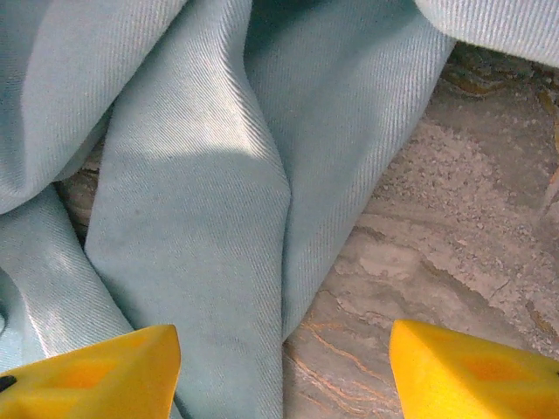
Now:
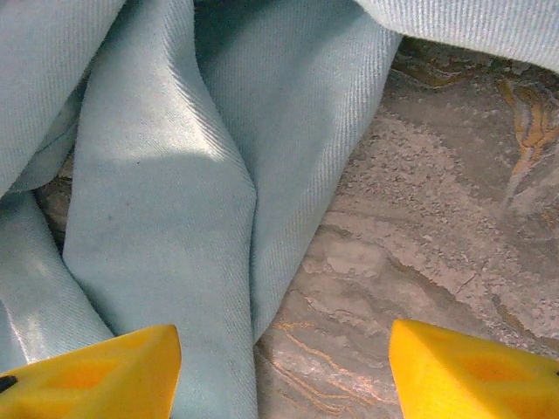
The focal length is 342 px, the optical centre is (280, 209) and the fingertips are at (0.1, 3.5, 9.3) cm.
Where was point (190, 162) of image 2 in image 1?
[226, 159]
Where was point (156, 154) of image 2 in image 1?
[191, 149]
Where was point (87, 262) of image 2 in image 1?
[111, 256]
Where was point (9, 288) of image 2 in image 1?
[29, 281]
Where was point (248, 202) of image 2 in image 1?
[283, 200]
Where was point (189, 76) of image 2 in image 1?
[239, 71]
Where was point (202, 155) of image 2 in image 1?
[240, 152]
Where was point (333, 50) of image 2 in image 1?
[382, 52]
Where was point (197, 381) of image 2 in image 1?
[221, 379]
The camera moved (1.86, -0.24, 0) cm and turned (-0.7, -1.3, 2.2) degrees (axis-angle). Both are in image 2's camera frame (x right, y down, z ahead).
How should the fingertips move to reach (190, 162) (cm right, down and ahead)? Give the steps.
In image 1: (226, 159)
Lens distortion: small
Corrected for the turn = (226, 159) rotated by (0.7, 1.3, -2.2) degrees = (232, 157)
Shift in x = 232 - 190 = 42 px
Pixels from centre = 232 - 280 = -48 px
Depth = (focal length * move right - pixels from centre * move ahead) / shift = (342 * 1.86 - (-48) * 0) / 42 = (636.12 - 0) / 42 = 636.12 / 42 = 15.1 cm
Right of the camera = (x - centre x) * depth / focal length = (190 - 280) * 15.1 / 342 = -4.0 cm
Down from the camera = (y - centre y) * depth / focal length = (162 - 209) * 15.1 / 342 = -2.1 cm
Offset = (right, down, depth) - fingertips = (-4.0, -2.1, 15.1) - (0.1, 3.5, 9.3) = (-4.1, -5.6, 5.8) cm
Between the fingers? no
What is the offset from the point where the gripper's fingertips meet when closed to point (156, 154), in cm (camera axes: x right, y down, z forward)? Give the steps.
In image 1: (191, 149)
Lens distortion: small
Corrected for the turn = (191, 149) rotated by (0.7, 1.3, -2.2) degrees = (197, 148)
Shift in x = 197 - 156 = 41 px
Pixels from centre = 197 - 280 = -83 px
Depth = (focal length * move right - pixels from centre * move ahead) / shift = (342 * 1.86 - (-83) * 0) / 41 = (636.12 - 0) / 41 = 636.12 / 41 = 15.5 cm
Right of the camera = (x - centre x) * depth / focal length = (156 - 280) * 15.5 / 342 = -5.6 cm
Down from the camera = (y - centre y) * depth / focal length = (154 - 209) * 15.5 / 342 = -2.5 cm
Offset = (right, down, depth) - fingertips = (-5.6, -2.5, 15.5) - (0.1, 3.5, 9.3) = (-5.7, -6.0, 6.2) cm
Between the fingers? no
